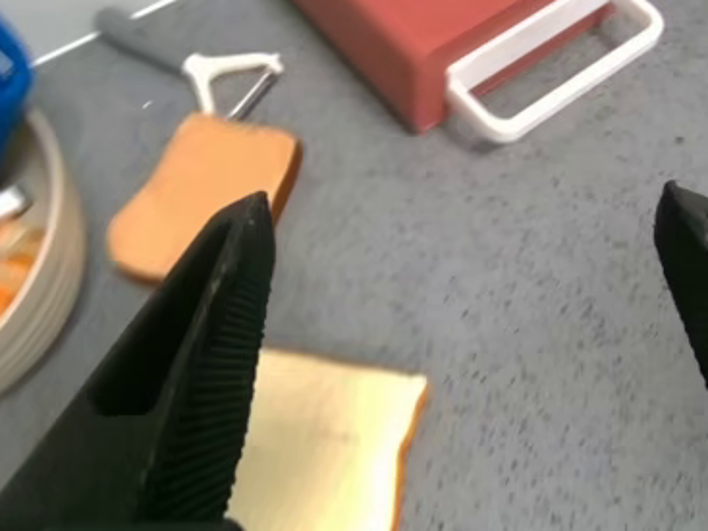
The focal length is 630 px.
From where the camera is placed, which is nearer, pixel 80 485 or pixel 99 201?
pixel 80 485

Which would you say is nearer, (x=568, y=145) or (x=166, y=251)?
(x=166, y=251)

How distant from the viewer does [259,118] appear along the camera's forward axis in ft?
1.419

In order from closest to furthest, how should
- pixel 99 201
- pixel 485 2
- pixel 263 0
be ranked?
pixel 485 2 → pixel 99 201 → pixel 263 0

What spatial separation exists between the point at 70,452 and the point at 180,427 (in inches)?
0.47

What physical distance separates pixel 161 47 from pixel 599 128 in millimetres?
311

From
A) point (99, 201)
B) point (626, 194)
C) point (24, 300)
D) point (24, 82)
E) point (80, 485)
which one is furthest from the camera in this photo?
point (99, 201)

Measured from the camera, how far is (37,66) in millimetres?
470

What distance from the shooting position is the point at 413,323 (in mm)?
365

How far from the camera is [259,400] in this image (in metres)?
0.337

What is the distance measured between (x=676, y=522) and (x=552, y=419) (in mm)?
78

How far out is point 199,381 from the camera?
0.276ft

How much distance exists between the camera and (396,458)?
0.318m

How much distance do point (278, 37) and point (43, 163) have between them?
0.652ft

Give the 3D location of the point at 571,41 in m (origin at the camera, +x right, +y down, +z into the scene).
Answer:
(0.160, -0.164, 0.435)

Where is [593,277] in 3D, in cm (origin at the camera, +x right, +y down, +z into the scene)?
(14.4, 0.7, 36.4)

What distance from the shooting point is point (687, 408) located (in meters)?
0.330

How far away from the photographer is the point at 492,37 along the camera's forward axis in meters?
0.367

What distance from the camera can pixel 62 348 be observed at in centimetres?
38.0

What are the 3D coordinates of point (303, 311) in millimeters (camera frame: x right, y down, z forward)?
(-28, 27, 374)

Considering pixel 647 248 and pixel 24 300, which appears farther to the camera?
pixel 647 248

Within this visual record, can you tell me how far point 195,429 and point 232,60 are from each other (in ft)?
1.312

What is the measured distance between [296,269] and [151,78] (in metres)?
0.189
